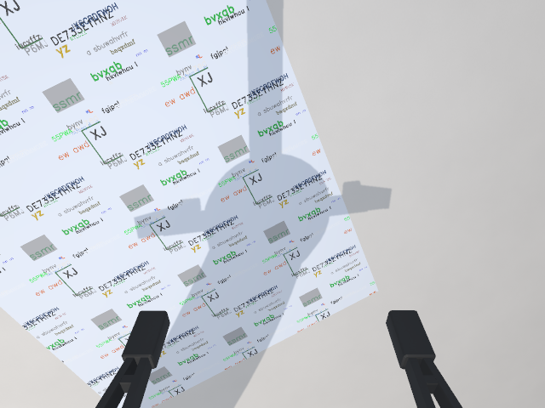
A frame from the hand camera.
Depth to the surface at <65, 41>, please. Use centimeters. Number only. 15.3
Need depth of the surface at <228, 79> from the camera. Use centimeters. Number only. 17.4
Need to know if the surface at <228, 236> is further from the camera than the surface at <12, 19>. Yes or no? yes
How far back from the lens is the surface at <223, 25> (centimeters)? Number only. 16.4
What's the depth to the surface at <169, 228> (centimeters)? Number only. 19.8
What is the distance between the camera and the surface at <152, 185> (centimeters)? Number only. 18.7
